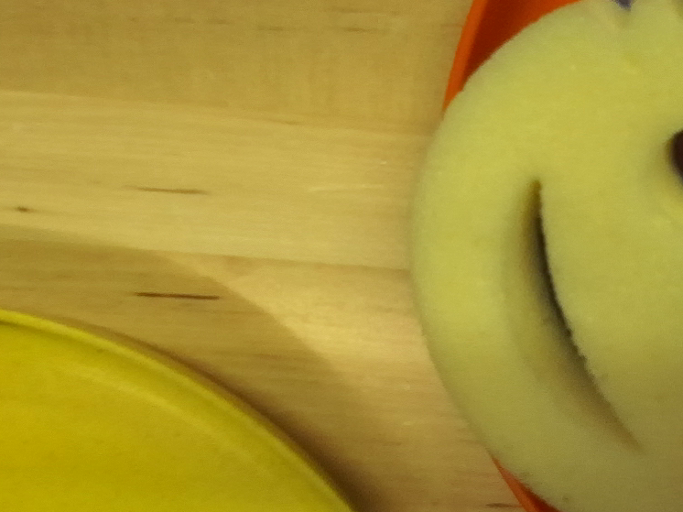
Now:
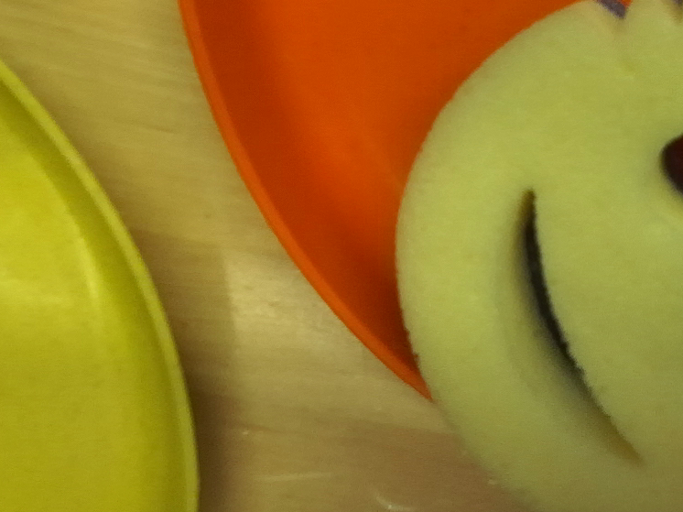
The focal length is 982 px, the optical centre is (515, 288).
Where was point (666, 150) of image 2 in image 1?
moved
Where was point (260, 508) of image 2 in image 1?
out of view
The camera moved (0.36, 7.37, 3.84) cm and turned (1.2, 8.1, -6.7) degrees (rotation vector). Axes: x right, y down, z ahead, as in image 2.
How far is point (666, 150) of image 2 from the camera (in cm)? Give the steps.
Same point in image 1: it moved, so can't triangulate
Depth by eye ≈ 15.9 cm
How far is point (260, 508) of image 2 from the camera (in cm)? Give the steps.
Same point in image 1: out of view, so can't triangulate
Depth by eye ≈ 23.6 cm
